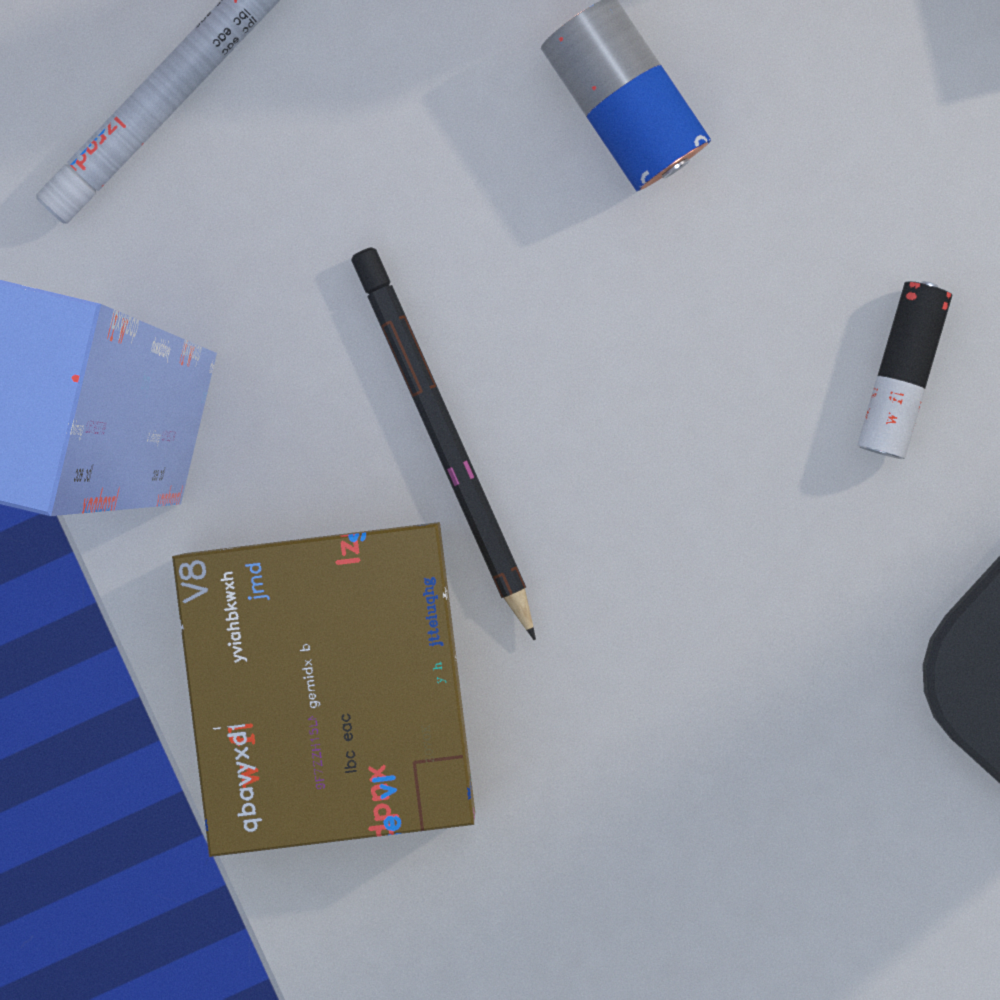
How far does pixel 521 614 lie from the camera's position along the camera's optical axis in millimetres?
669

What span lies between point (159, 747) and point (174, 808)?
36 millimetres

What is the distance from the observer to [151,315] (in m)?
0.675

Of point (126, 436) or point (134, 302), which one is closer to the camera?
point (126, 436)

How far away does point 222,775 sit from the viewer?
649 mm

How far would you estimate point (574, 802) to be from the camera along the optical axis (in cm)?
67.6

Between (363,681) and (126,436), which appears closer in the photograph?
(126,436)

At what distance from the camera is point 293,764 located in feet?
2.129

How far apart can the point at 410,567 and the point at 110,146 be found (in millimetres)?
149

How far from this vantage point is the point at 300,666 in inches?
25.54

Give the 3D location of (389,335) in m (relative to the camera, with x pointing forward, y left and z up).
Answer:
(0.668, 0.032, 0.048)

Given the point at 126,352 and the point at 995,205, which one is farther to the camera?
the point at 995,205

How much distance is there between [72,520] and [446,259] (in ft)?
0.439

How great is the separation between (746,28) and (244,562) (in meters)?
0.214

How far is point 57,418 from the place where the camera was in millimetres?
480

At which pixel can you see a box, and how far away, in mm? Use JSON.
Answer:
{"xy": [324, 689], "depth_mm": 649}

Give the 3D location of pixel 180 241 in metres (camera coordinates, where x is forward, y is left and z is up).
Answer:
(0.674, 0.094, 0.076)

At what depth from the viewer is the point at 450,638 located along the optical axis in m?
0.649
